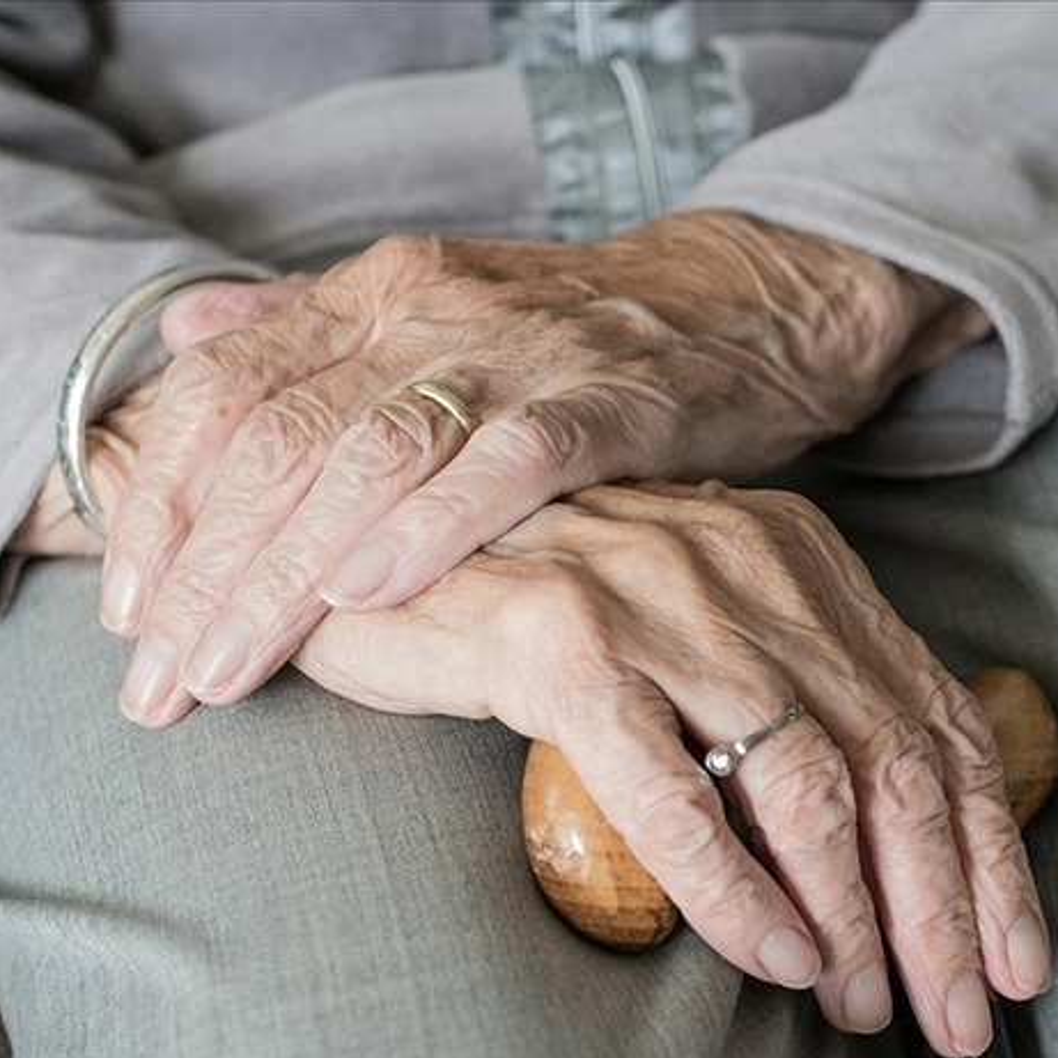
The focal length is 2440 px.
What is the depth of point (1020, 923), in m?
0.500
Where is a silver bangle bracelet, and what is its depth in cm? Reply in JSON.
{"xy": [97, 361], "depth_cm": 54.2}
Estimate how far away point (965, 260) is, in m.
0.592
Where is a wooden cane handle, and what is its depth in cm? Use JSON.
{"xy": [629, 887], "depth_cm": 47.6}
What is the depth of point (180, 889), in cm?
47.9
